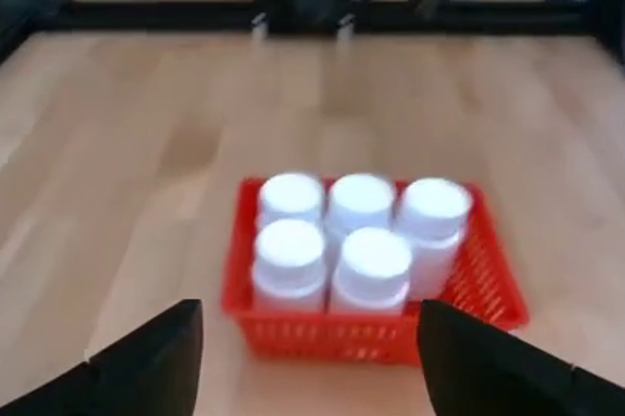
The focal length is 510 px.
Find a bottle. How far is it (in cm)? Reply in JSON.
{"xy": [289, 274], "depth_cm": 24.6}
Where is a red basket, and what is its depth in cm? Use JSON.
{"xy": [324, 337], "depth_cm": 25.7}
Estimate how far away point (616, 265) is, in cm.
33.1
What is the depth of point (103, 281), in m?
0.334
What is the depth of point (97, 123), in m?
0.481
